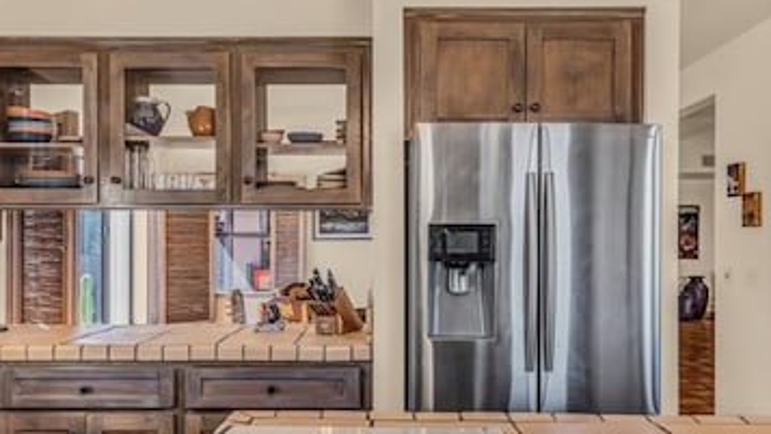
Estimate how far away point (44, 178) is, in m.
2.840
